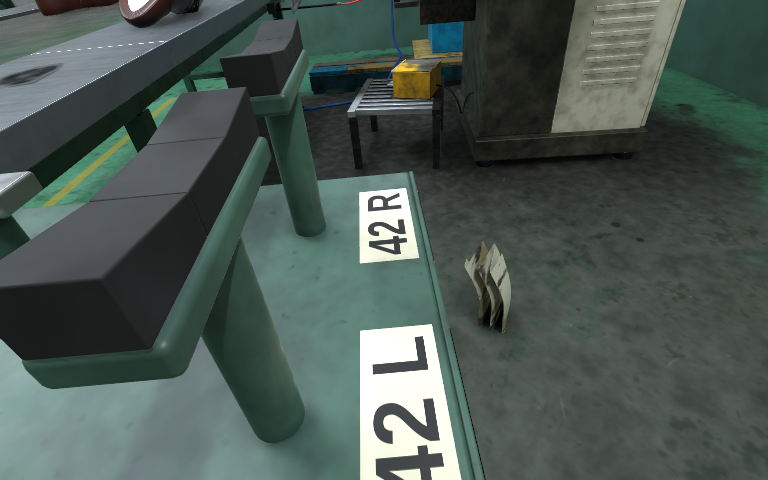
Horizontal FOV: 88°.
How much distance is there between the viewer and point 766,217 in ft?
4.09

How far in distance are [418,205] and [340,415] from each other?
0.14 m

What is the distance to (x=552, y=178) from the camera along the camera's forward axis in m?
1.54

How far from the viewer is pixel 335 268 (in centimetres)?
19.8

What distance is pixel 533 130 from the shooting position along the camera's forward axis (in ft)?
5.17

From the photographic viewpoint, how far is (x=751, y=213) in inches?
50.00

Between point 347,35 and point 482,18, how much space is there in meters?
2.34

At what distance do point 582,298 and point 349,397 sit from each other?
41.42 inches

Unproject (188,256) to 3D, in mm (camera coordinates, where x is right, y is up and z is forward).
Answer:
(-33, -3, 67)

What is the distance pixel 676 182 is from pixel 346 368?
1.71 meters

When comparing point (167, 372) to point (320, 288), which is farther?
point (320, 288)

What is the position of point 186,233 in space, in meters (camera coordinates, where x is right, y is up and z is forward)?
(-0.033, 0.001, 0.067)

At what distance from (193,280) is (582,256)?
126.7cm

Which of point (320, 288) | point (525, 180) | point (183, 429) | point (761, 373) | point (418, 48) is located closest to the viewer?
point (183, 429)

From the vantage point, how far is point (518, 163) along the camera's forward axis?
1.66 metres

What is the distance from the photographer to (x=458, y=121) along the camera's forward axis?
2068 mm

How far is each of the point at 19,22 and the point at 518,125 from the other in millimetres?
1594

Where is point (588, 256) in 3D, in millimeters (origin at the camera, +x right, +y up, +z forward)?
(602, -49, 1170)

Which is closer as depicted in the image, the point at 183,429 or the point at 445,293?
the point at 183,429

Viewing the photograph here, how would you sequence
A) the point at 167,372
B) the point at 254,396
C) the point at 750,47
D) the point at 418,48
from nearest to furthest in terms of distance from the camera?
the point at 167,372 → the point at 254,396 → the point at 750,47 → the point at 418,48

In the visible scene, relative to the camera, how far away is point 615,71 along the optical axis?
4.678 ft

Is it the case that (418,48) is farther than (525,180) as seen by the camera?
Yes

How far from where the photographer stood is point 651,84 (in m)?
1.46
